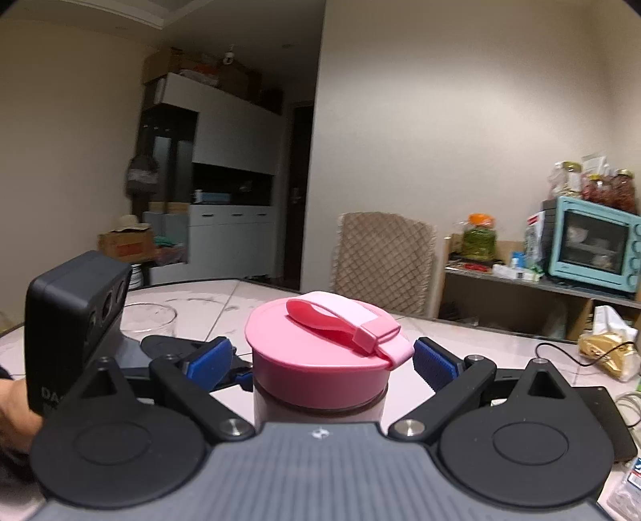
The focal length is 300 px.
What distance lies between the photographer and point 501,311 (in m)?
1.07

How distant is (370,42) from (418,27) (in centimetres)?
27.6

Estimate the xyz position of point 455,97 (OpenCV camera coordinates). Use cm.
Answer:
(61.6, -80.2, 111.4)

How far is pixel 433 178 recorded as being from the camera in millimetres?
1235

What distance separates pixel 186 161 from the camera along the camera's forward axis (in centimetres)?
218.2

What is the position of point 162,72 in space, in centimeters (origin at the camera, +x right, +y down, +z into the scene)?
(-123.1, -151.8, 167.0)

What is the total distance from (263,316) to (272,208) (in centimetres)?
317.2

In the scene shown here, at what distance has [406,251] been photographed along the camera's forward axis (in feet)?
3.94

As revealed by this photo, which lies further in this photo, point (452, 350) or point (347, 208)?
point (347, 208)

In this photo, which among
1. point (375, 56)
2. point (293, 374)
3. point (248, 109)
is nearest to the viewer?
point (293, 374)

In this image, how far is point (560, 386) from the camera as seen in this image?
0.209ft

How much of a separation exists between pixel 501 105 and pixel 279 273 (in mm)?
2842

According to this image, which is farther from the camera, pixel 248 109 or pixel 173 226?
pixel 248 109

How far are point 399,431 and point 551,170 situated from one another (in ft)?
4.70

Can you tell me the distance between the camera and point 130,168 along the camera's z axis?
1894 mm

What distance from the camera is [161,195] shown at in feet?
7.44

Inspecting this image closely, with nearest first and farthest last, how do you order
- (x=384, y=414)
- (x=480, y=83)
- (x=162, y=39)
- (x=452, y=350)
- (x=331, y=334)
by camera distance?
(x=331, y=334) → (x=384, y=414) → (x=452, y=350) → (x=480, y=83) → (x=162, y=39)

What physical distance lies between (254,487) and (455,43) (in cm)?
166.4

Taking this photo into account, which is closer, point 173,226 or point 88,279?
point 88,279

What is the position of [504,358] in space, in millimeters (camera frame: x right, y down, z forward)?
(303, 147, 416)

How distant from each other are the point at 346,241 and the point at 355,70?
0.92 metres

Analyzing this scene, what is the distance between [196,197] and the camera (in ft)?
7.91

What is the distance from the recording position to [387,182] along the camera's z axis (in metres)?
1.33
